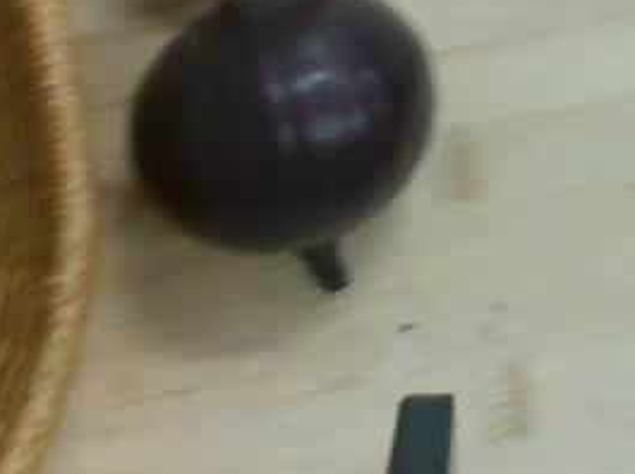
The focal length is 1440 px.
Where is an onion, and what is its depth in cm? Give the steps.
Position in the image: (281, 113)
Edge pixels: (169, 44), (401, 187)
Size in the image = √((401 − 169)² + (187 − 44)²) = 273 px
Actual size ≈ 7.1 cm
Depth = focal length × actual size ÷ size in the image = 1440 × 7.1 ÷ 273 = 37.5 cm
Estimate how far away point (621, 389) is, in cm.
41.5
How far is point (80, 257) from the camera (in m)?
0.36
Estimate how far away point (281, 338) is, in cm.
41.6
